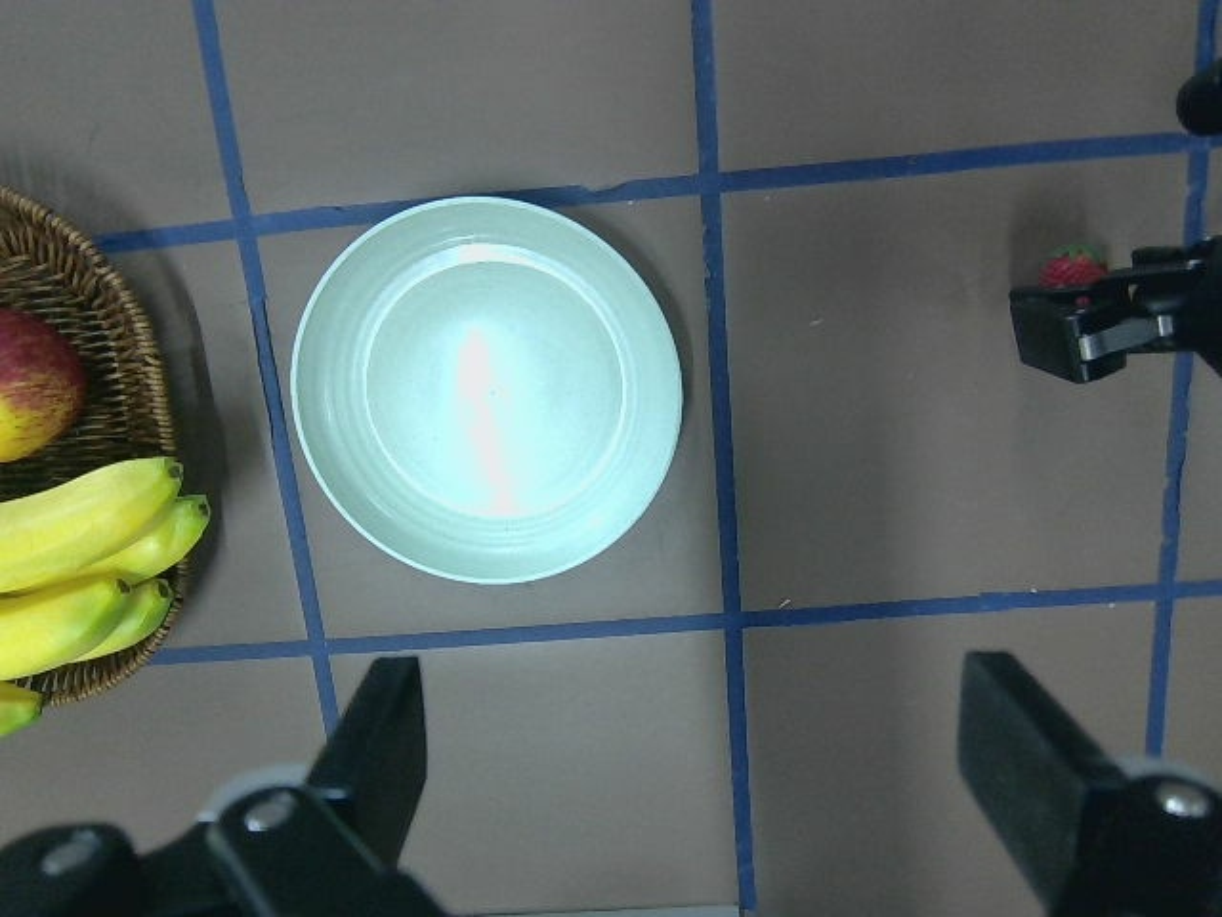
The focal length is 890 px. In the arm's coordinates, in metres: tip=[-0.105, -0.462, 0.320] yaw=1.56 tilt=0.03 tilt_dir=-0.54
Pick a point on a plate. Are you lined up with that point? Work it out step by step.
Plate: pixel (485, 386)
Where the gripper would land: (670, 396)
Error right in the picture ≈ -0.095 m
Error up in the picture ≈ 0.005 m
Picture right, in the arm's axes = (cos(yaw), sin(yaw)) = (cos(1.56), sin(1.56)) = (0.011, 1.000)
Picture up, in the arm's axes = (-sin(yaw), cos(yaw)) = (-1.000, 0.011)
Move = error right × picture right + error up × picture up = -0.095 × (0.011, 1.000) + 0.005 × (-1.000, 0.011) = (-0.006, -0.095) m
Goal = tip + move = (-0.105, -0.462) + (-0.006, -0.095) = (-0.111, -0.557) m
Length of the move = √((-0.006)² + (-0.095)²) = 0.095 m
Lined up (within 0.02 m)? 0.095 ≥ 0.02, so no
